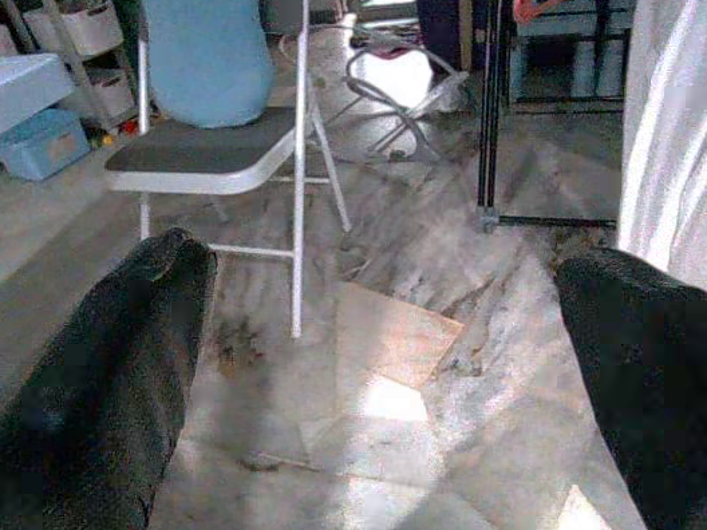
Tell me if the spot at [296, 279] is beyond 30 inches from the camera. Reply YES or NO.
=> YES
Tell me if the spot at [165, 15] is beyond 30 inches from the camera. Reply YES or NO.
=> YES
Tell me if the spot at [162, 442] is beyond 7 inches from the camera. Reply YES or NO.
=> NO
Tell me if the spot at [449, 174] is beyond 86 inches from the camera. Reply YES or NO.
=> NO
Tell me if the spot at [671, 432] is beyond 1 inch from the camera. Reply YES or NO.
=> YES
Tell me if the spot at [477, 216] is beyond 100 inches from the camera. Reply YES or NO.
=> NO
